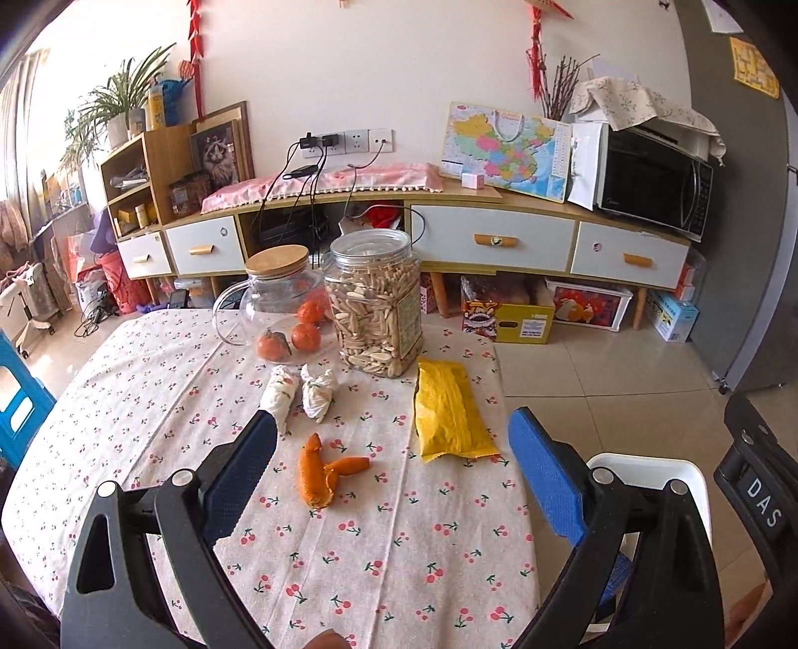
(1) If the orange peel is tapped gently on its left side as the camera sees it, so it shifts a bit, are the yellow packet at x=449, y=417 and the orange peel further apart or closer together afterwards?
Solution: closer together
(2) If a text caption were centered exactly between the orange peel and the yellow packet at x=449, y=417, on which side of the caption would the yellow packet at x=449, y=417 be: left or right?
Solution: right
